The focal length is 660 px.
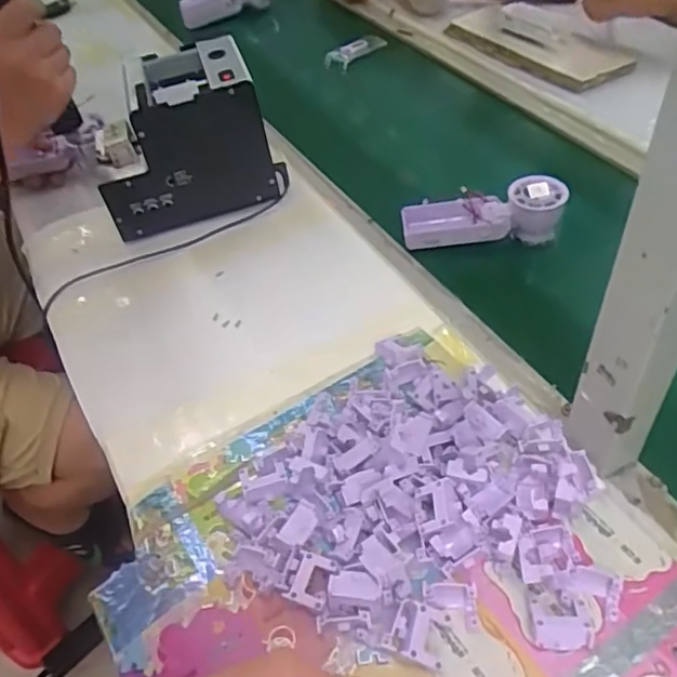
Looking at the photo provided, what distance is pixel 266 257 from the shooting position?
70.4 centimetres

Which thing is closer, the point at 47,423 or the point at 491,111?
the point at 47,423

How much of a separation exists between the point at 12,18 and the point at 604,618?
0.667m

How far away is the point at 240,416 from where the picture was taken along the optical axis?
1.814ft

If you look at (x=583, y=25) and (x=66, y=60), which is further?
(x=583, y=25)

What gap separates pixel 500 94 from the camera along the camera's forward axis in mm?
1007

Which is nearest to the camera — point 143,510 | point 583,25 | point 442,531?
point 442,531

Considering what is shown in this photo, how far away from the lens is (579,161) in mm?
1001

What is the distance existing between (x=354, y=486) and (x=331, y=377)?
122mm

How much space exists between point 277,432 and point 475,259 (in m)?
0.311

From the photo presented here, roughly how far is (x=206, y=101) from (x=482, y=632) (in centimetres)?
54.9

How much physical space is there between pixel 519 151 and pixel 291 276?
1.867 ft

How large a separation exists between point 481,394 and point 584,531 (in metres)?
0.124

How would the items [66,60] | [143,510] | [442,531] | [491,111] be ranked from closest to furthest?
[442,531], [143,510], [66,60], [491,111]

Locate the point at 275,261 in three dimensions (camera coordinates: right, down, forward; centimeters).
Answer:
(-6.7, -8.2, 69.7)

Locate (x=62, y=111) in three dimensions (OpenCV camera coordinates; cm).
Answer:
(-28.9, -23.7, 69.2)

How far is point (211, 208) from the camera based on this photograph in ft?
2.419

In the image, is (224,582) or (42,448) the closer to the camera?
(224,582)

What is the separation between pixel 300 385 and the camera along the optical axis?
566 millimetres

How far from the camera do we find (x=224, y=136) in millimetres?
702

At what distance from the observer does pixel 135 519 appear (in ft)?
1.668

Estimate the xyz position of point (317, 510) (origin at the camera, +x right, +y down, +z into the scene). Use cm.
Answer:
(-1.5, 12.3, 47.2)

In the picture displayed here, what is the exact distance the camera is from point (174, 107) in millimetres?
673
